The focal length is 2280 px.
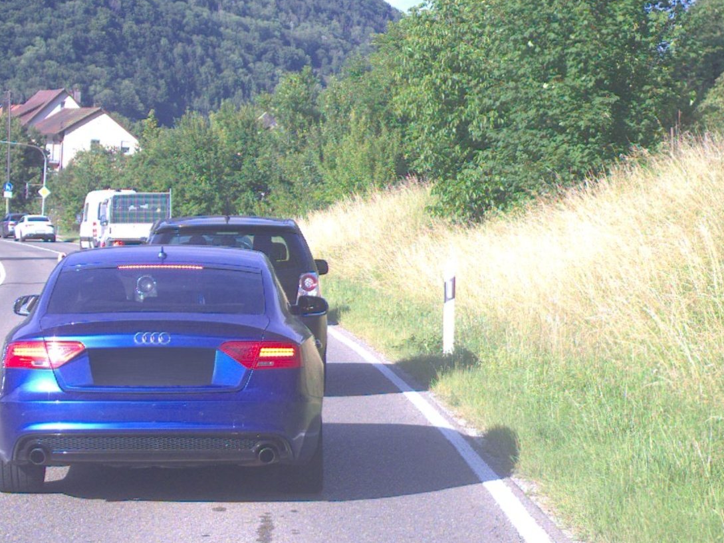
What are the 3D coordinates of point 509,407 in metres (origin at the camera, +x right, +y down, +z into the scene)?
(1.14, 1.05, 17.69)

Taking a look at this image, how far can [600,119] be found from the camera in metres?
45.6

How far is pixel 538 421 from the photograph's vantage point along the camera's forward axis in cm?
1649

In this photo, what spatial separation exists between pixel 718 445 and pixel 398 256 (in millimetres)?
32196

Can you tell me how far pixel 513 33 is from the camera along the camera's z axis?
4737 centimetres

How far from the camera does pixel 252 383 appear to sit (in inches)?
463

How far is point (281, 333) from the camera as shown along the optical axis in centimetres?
1183

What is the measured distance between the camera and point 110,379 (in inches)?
462

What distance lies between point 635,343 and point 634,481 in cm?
909

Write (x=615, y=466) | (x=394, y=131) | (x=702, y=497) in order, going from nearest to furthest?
(x=702, y=497) < (x=615, y=466) < (x=394, y=131)

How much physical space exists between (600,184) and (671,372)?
90.0 feet

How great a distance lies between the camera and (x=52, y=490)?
12.1m

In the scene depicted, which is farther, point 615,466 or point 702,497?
point 615,466

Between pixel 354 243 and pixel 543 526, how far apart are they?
41.4 m

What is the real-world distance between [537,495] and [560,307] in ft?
39.5

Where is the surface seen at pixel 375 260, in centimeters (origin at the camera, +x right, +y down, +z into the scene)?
(30, -24, 4984)

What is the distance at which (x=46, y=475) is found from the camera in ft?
40.5

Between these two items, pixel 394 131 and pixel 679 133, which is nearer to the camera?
pixel 679 133

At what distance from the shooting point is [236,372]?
11739 mm

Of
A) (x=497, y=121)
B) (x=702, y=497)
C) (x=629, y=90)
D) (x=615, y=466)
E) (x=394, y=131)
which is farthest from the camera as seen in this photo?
(x=394, y=131)

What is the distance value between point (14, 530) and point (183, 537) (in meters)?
0.90

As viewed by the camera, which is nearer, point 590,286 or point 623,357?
point 623,357

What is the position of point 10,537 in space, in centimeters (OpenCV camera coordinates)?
(-169, 127, 1098)
